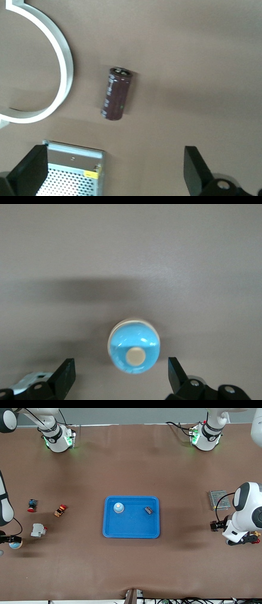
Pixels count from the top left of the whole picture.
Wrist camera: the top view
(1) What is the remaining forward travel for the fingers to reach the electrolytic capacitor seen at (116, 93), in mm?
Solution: It's 117 mm.
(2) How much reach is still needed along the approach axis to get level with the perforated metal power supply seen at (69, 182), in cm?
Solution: It's 14.6 cm.
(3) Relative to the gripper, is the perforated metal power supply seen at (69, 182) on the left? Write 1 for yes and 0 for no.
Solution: 1
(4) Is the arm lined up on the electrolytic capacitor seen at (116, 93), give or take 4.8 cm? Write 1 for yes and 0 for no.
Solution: 1
